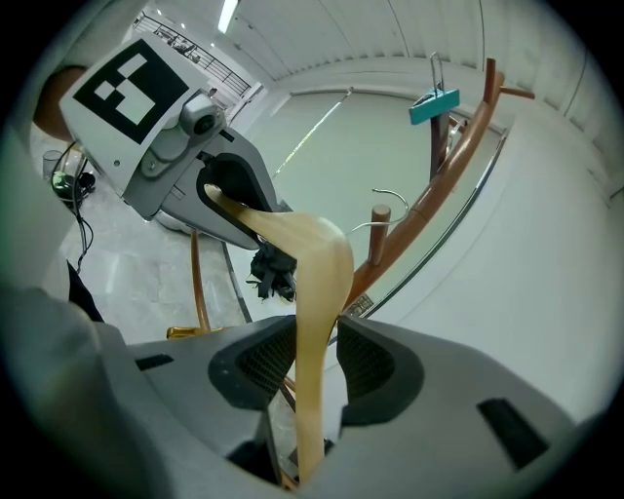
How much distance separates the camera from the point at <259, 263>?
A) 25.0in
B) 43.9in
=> B)
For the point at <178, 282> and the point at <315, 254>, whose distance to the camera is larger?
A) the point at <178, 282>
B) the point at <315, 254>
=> A)
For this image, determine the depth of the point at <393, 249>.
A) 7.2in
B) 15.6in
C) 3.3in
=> A)
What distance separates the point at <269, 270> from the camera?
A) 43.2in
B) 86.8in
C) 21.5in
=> A)
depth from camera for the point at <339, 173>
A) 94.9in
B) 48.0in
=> B)
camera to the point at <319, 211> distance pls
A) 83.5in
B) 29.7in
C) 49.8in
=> C)
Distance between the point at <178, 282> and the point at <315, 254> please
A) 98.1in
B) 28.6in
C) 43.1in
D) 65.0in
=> D)
